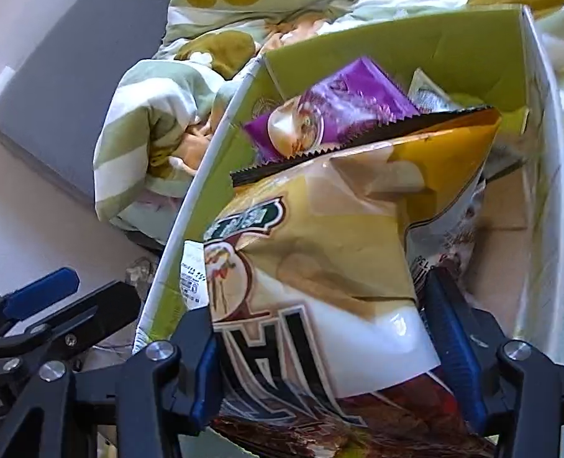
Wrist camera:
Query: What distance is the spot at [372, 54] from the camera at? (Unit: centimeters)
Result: 30.4
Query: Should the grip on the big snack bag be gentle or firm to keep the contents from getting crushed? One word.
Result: Gentle
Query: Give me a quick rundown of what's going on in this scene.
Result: A black gripper with blue inner pads is positioned around a big yellow, white and brown snack bag at an open box with a green interior. A purple packet and some other wrapped items are in the box behind it. Green-and-white striped, patterned fabric is bunched up next to the box.
